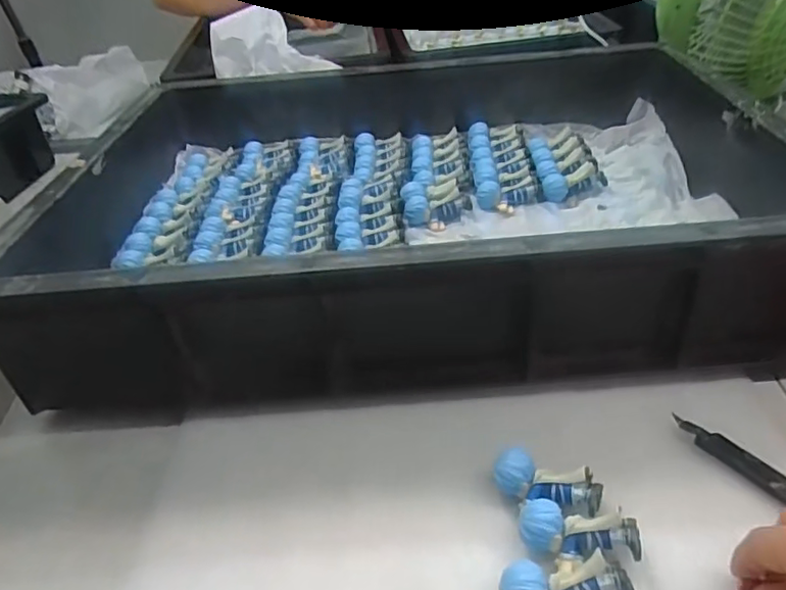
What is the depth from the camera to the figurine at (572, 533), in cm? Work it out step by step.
Edge pixels: (518, 525), (641, 542)
True size across the view ≈ 6.7 cm
Size in pixels = sqrt((641 - 518)^2 + (542 - 525)^2) = 124 px
Focal length ≈ 590 px
Depth = focal length * true size / size in pixels = 590 * 6.7 / 124 = 31.9 cm
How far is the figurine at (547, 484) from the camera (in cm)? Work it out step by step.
Edge pixels: (493, 468), (601, 497)
True size across the view ≈ 6.6 cm
Size in pixels = sqrt((601 - 493)^2 + (497 - 468)^2) = 112 px
Depth = focal length * true size / size in pixels = 590 * 6.6 / 112 = 34.8 cm
